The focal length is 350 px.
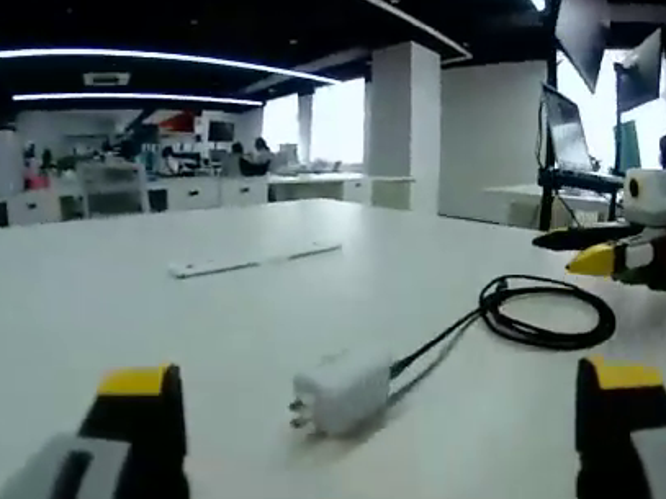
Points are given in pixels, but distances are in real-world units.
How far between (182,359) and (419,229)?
61.5cm

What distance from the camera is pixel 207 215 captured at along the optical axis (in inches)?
36.97

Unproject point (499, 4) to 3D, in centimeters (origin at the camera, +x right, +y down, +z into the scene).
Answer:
(183.2, -275.0, 282.4)

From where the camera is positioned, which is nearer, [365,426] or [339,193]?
[365,426]

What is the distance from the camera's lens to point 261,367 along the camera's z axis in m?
0.251

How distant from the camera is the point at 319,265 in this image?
1.663 ft

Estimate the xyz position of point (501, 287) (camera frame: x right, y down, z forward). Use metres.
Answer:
(0.194, 0.048, 0.367)

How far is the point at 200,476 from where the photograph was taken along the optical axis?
0.464 feet

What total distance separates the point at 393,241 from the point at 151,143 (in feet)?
19.272

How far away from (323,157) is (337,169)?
1.164 ft

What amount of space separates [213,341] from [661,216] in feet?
1.473

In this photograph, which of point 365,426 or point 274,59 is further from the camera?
point 274,59

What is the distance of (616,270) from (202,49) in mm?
5392

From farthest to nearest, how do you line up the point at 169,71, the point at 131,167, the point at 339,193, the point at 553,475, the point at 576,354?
the point at 169,71 > the point at 339,193 > the point at 131,167 > the point at 576,354 > the point at 553,475

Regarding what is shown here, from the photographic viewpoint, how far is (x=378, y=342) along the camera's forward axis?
0.949ft

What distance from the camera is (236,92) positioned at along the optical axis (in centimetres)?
597.1

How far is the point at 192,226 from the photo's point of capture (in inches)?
30.42

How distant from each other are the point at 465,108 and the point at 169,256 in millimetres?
5436

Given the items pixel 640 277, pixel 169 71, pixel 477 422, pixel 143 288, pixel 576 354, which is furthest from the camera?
pixel 169 71

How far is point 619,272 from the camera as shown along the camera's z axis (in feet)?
0.867

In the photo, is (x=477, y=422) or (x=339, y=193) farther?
(x=339, y=193)

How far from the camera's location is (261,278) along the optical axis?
1.466ft

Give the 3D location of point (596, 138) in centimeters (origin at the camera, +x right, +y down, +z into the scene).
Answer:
(328.2, -131.8, 322.5)
